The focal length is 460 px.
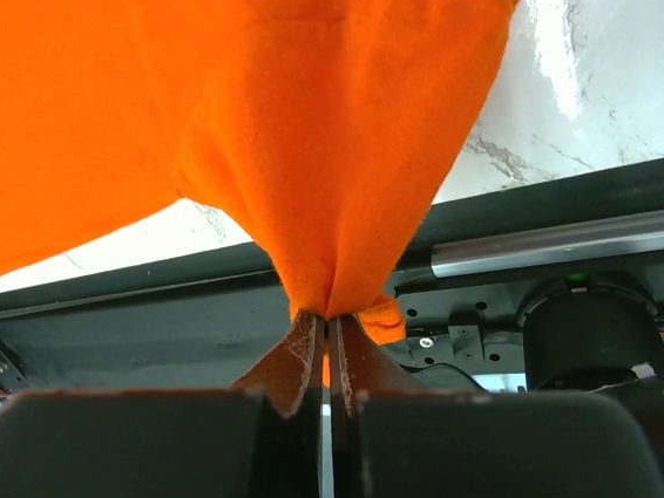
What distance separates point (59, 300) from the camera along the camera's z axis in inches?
15.76

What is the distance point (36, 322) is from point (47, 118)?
23.4 cm

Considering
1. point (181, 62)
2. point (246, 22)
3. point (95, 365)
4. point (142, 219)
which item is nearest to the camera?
point (246, 22)

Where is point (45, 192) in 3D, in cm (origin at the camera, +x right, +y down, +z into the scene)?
(-18.7, -3.7, 29.6)

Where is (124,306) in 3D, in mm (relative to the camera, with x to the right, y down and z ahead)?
(-167, 46, 369)

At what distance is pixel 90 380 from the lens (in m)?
0.45

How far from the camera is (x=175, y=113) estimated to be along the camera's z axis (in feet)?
0.80

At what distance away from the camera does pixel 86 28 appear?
0.775 feet

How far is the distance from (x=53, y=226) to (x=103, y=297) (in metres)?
0.09

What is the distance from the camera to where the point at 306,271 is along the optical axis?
0.14 metres

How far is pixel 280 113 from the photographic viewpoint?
7.24 inches

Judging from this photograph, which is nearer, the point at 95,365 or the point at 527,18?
the point at 527,18

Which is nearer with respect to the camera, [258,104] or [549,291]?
[258,104]

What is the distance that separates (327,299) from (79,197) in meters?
0.23

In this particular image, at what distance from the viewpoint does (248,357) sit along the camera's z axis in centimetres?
35.8

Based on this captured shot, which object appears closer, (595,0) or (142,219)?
(595,0)

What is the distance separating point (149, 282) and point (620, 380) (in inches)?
12.20

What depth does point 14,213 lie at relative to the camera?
31.0cm

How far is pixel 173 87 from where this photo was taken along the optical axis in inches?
9.36

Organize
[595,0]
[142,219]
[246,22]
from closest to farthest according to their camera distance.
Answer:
[595,0]
[246,22]
[142,219]

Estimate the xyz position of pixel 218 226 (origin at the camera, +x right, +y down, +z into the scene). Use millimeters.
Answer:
(-73, -14, 294)

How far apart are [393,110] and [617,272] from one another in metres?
0.14

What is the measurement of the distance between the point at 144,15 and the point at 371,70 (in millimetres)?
124
